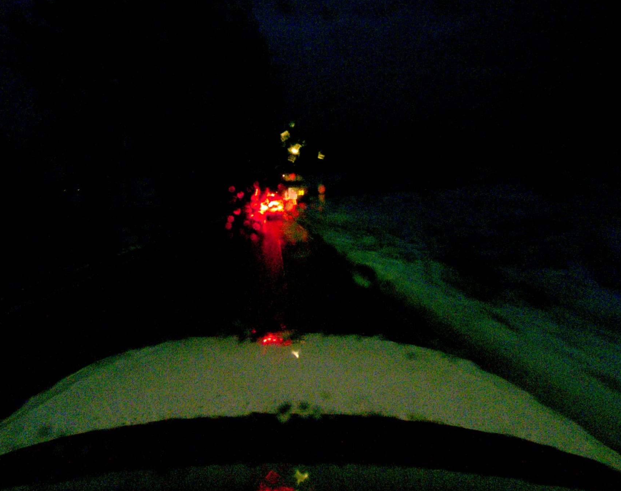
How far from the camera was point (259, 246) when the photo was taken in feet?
36.4

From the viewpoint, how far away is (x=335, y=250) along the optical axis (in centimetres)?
981

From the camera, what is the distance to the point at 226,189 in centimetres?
4892

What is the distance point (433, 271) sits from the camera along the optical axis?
7248mm

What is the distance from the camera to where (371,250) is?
30.8 feet

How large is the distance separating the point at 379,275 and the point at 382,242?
5.42 meters

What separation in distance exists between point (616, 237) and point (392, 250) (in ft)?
20.0

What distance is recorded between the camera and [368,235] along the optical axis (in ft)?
49.0

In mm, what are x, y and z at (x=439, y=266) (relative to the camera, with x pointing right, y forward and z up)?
(2596, 7620, -388)

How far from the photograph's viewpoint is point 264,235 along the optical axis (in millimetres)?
14596

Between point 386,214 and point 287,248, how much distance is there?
2170 cm

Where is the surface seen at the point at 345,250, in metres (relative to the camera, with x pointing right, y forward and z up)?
(0.94, 10.04, -0.11)

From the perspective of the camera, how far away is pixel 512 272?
783cm

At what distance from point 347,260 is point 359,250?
105 centimetres

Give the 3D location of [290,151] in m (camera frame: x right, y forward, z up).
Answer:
(-2.74, 48.67, 13.09)

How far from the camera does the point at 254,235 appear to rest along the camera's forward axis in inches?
573

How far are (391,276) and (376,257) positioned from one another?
2064 mm
